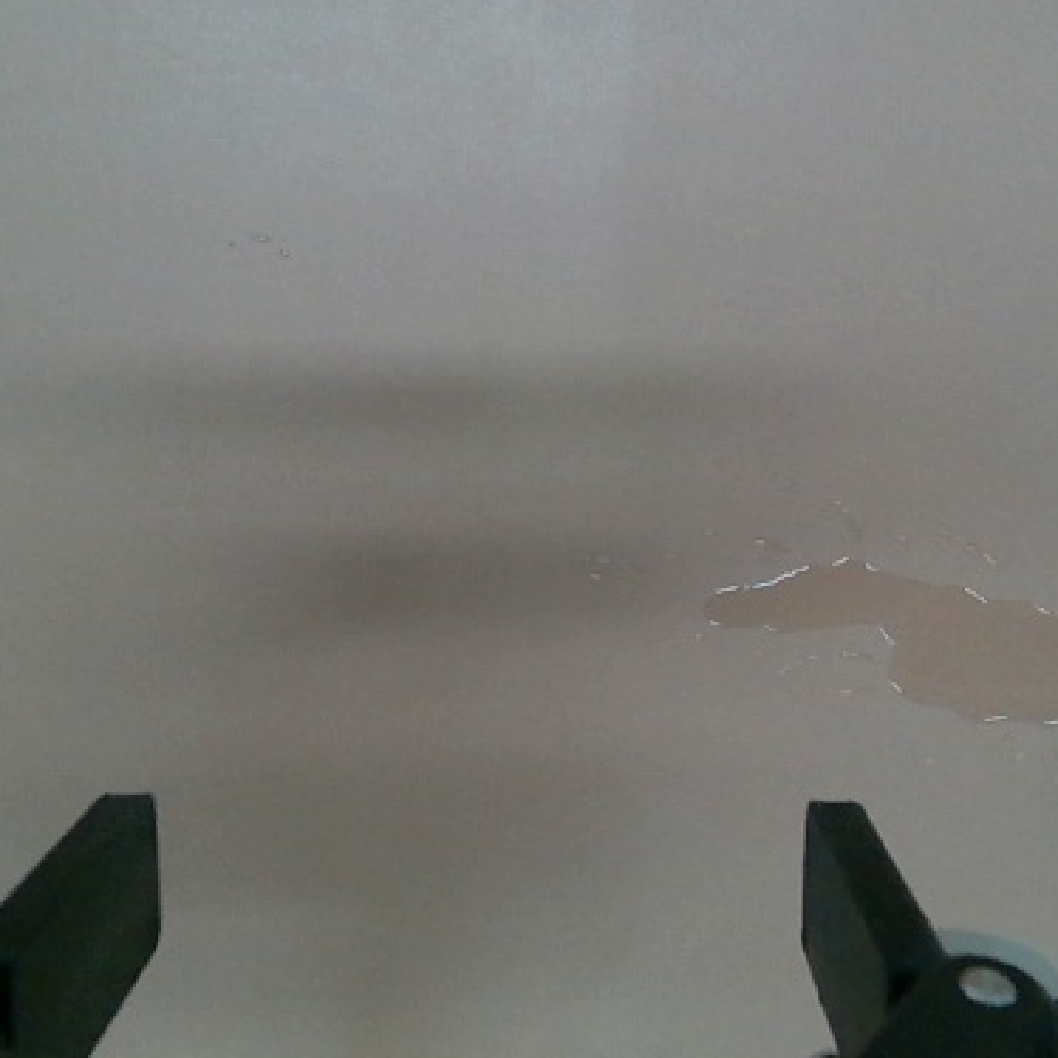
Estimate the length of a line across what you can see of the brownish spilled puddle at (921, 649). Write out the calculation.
True span: about 6.3 cm
Opposite edges: (913, 700), (933, 586)
Apparent span = sqrt((933 - 913)^2 + (700 - 586)^2) = 116 px
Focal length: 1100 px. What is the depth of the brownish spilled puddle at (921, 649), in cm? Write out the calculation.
Distance from the camera = focal length * true span / apparent span = 1100 * 6.3 / 116 = 59.7 cm
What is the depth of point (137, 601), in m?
0.527
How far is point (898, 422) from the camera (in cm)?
54.2
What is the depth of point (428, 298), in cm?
50.9
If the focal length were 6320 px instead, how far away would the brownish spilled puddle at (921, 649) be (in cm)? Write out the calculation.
Distance from the camera = focal length * true span / apparent span = 6320 * 6.3 / 116 = 343.2 cm
